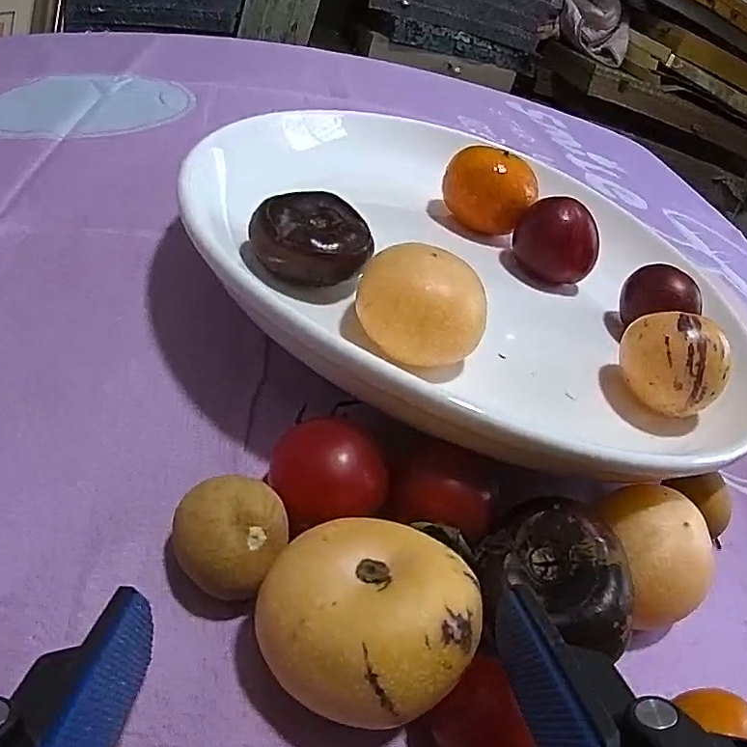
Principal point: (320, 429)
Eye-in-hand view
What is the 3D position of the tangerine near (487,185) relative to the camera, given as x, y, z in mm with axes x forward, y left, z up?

(255, -75, 121)

